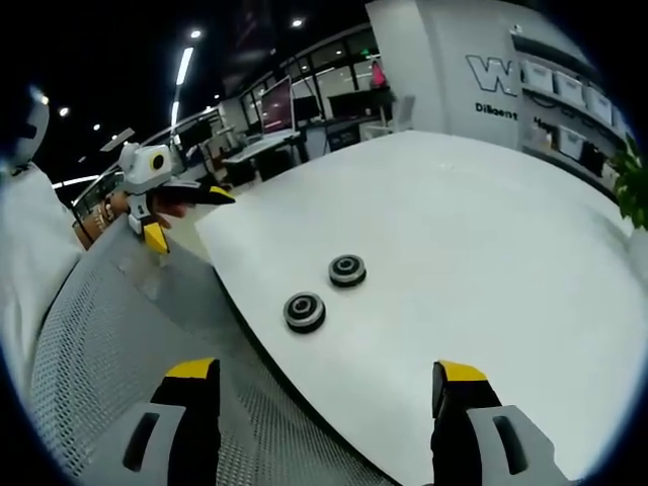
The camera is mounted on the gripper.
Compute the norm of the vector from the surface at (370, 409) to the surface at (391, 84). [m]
2.613
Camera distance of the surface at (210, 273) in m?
0.335
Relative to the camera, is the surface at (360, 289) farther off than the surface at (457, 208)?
no
